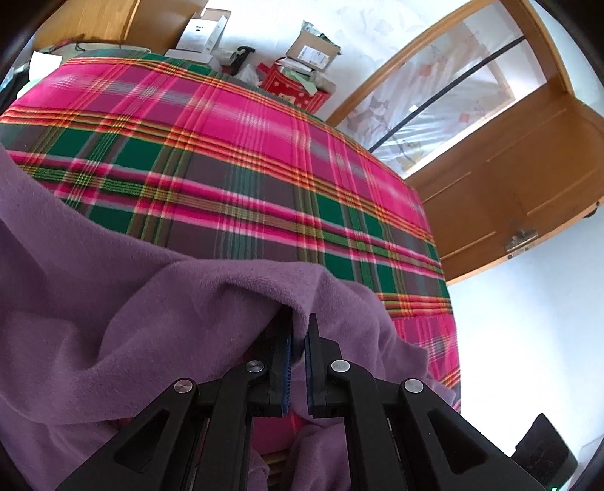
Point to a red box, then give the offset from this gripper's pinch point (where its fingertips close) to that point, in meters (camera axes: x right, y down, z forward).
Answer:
(295, 85), offset (-0.023, -0.749, 0.628)

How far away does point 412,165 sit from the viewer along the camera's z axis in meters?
1.60

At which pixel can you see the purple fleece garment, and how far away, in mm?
[150, 309], 93 mm

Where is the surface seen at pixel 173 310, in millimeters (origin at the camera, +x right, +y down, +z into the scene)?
(-60, 24, 96)

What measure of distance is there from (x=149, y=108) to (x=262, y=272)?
0.734ft

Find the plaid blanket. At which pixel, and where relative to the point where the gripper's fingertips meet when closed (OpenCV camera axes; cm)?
(264, 151), offset (-4.0, -15.5, 10.5)

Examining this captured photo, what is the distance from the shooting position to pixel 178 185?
6.34 inches

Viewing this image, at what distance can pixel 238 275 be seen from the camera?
0.10m

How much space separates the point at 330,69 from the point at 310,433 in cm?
132.0

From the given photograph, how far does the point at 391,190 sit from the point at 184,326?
40.8cm

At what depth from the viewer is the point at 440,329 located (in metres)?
0.32

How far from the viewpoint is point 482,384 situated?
799 millimetres

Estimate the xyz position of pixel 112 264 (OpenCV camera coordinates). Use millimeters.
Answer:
(-93, 3, 87)

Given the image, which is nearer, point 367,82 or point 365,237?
point 365,237

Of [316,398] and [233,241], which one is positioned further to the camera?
[233,241]

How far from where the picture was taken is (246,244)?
0.18m

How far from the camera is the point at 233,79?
0.26 metres

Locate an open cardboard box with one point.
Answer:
(311, 53)

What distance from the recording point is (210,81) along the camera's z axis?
235 mm

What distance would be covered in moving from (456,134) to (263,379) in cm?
191.7
